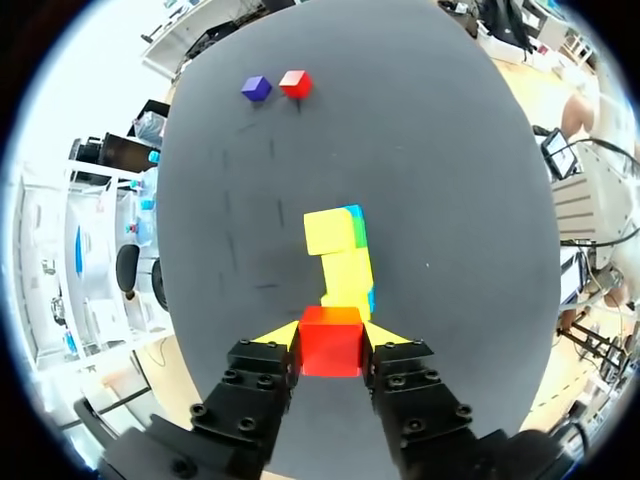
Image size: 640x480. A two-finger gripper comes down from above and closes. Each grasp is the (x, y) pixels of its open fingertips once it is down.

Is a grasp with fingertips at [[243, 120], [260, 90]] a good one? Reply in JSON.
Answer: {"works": false, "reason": "finger_hits_object"}

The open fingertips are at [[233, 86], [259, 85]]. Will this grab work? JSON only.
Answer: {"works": false, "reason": "finger_hits_object"}

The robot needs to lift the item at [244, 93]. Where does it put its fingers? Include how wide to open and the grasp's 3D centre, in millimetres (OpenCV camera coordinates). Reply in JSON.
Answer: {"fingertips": [[256, 102], [269, 80]], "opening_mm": 46, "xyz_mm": [-104, -239, 252]}

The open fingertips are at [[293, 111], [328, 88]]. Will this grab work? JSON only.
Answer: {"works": false, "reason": "misses"}

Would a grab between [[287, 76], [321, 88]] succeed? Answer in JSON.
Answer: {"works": true}

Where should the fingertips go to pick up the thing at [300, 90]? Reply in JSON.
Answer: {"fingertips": [[281, 99], [315, 76]]}

